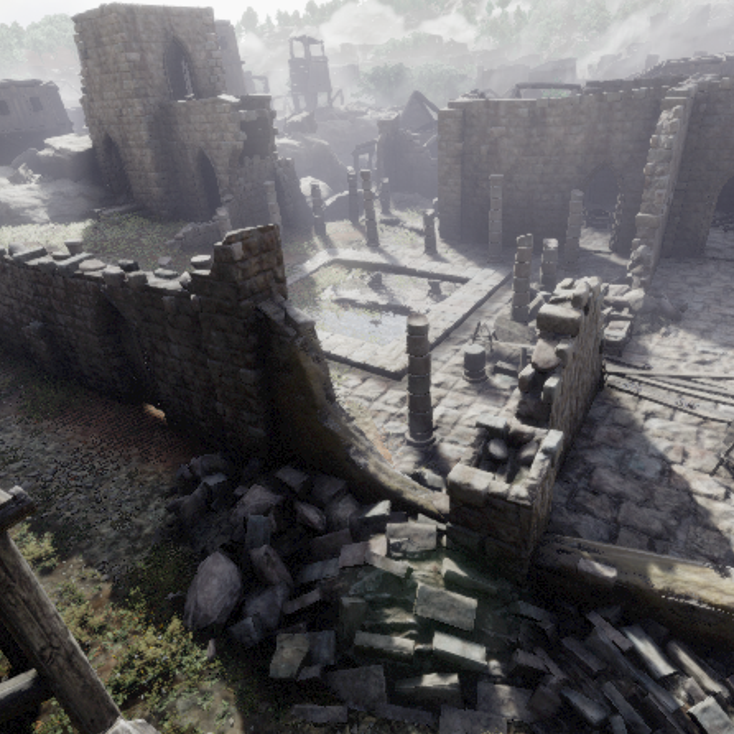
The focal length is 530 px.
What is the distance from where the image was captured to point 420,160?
3779 centimetres

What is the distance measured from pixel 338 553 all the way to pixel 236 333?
4.48 meters

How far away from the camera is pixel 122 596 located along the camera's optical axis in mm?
9209

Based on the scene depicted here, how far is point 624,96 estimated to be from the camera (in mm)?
21504

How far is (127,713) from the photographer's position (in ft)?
24.8

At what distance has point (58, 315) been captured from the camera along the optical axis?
48.2 feet

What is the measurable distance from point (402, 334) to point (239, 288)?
30.1ft

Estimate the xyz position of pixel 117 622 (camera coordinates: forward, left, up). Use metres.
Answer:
(8.81, 4.10, -4.19)

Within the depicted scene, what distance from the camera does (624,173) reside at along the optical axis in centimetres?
2274

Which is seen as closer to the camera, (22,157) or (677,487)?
(677,487)

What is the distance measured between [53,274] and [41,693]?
1077 cm

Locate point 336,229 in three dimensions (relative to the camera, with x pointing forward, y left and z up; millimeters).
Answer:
(31350, 1851, 8322)

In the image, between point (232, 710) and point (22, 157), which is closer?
point (232, 710)

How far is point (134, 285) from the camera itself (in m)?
11.6

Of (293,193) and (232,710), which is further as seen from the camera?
(293,193)

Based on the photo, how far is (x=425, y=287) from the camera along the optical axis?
23.3 meters

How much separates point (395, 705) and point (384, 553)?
6.92ft

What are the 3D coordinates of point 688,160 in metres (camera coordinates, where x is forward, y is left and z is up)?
(21.02, -12.98, 8.38)

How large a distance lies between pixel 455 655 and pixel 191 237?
22847mm

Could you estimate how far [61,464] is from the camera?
12559 mm

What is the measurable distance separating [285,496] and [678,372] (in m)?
11.4

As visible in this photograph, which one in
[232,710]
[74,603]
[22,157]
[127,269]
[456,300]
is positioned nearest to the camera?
[232,710]

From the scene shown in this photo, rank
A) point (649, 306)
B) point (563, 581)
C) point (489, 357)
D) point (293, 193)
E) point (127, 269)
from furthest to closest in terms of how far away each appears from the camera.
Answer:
1. point (293, 193)
2. point (649, 306)
3. point (489, 357)
4. point (127, 269)
5. point (563, 581)
